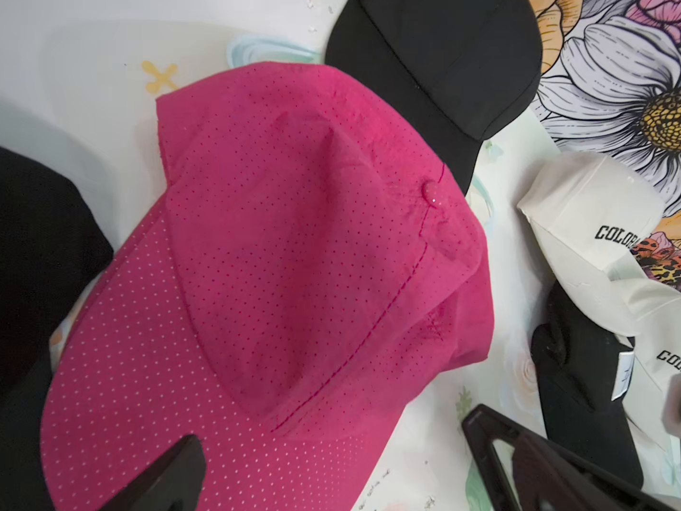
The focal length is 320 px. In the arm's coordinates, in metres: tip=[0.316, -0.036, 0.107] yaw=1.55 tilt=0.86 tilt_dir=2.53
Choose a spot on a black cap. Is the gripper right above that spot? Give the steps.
Black cap: pixel (583, 367)
Going straight down, the gripper lands at: (298, 420)
Gap right in the picture ≈ 0.302 m
Gap up in the picture ≈ 0.008 m
Picture right, in the arm's axes = (cos(yaw), sin(yaw)) = (cos(1.55), sin(1.55)) = (0.021, 1.000)
Picture up, in the arm's axes = (-sin(yaw), cos(yaw)) = (-1.000, 0.021)
Move = gap right × picture right + gap up × picture up = 0.302 × (0.021, 1.000) + 0.008 × (-1.000, 0.021) = (-0.002, 0.302) m
Target = tip + move = (0.316, -0.036) + (-0.002, 0.302) = (0.314, 0.266) m
Distance to move = √((-0.002)² + 0.302²) = 0.302 m
Lined up (within 0.02 m)? 0.302 ≥ 0.02, so no
